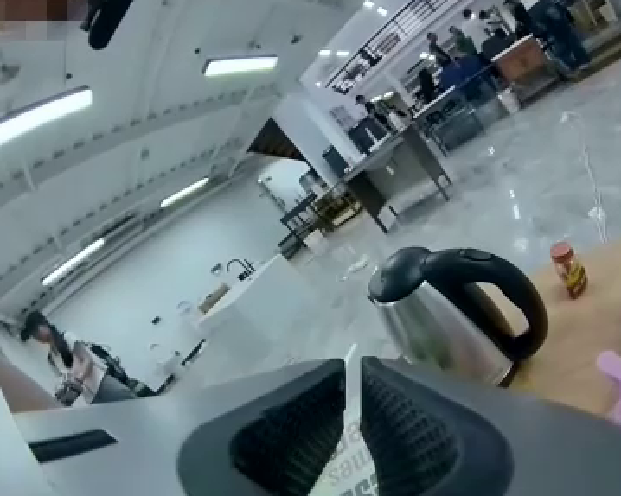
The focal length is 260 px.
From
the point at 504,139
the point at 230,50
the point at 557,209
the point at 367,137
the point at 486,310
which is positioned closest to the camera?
the point at 486,310

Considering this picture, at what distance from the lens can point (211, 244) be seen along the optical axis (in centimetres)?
530.7

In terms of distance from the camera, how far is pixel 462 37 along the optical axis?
10.001ft

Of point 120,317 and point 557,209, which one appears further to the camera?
point 120,317

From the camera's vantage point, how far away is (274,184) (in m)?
5.032

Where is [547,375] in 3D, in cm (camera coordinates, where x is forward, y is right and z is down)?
(22.3, 28.3, 16.6)

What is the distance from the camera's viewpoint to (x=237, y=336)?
9.072 ft

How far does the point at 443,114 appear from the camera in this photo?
323.7cm

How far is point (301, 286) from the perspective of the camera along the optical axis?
8.890ft

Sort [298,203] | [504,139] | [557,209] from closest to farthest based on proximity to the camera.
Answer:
[557,209], [504,139], [298,203]

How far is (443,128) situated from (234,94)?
10.956 ft

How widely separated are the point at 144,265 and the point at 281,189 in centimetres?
306.8

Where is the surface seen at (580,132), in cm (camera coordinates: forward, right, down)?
(114.9, 191.0, -82.5)

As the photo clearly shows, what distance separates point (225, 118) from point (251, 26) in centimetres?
188.5

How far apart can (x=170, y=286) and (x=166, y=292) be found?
0.149m

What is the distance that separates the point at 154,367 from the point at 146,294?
1359mm

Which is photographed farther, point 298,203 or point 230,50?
point 298,203

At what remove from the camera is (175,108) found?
3.097 m

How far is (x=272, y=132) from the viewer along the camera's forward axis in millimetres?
5080

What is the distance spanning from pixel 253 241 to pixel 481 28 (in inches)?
235.21

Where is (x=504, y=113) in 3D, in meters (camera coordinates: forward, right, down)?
(2.694, 2.633, -1.873)

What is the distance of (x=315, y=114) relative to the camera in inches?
164.62

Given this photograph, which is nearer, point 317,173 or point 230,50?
point 230,50
